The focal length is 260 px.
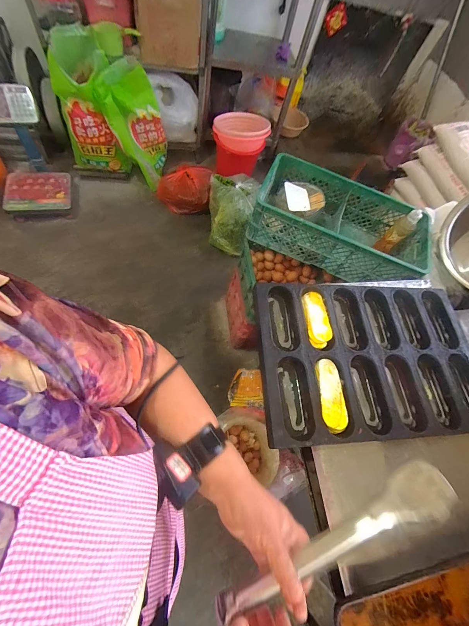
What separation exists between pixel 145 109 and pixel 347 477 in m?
1.835

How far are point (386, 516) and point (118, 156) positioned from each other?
1.934 m

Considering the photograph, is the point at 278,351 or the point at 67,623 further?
the point at 278,351

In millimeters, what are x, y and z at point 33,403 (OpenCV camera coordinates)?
(-130, 58, 170)

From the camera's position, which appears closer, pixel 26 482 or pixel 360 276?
pixel 26 482

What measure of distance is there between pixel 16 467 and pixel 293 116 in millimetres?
2553

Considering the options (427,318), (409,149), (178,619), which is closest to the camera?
(427,318)

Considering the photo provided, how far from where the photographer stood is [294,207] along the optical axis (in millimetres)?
1032

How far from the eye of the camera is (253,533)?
0.291m

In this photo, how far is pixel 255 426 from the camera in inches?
42.44

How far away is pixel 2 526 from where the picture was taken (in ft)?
0.493

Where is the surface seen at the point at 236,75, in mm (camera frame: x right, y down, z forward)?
(17, -1631, 1809)

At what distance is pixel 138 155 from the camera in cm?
160.4

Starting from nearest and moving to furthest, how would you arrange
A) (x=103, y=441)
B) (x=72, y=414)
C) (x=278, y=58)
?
(x=72, y=414)
(x=103, y=441)
(x=278, y=58)

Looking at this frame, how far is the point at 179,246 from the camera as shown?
5.522 feet

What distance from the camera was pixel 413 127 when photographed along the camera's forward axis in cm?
201.4

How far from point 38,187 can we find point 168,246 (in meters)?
0.770

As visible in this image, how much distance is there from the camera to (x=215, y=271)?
5.491ft

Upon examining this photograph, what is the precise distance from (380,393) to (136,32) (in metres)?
1.820

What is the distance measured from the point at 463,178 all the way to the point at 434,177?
21.0 centimetres

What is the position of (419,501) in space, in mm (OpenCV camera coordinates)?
(198, 202, 283)

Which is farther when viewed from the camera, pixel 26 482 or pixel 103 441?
pixel 103 441

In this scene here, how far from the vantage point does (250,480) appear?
31.7 centimetres
